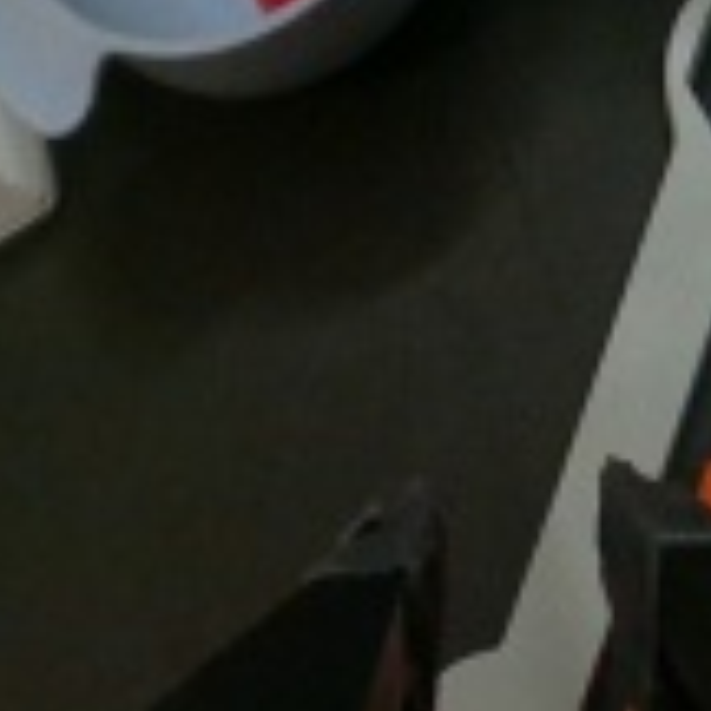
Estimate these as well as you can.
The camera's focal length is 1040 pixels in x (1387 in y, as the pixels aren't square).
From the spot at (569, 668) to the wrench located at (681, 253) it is 7 cm.
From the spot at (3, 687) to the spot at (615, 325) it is 17 cm.
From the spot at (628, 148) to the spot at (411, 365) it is 6 cm.
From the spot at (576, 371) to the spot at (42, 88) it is 13 cm.
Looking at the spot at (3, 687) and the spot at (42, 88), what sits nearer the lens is the spot at (42, 88).
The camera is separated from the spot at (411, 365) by 25 cm.
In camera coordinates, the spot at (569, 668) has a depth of 22 cm.
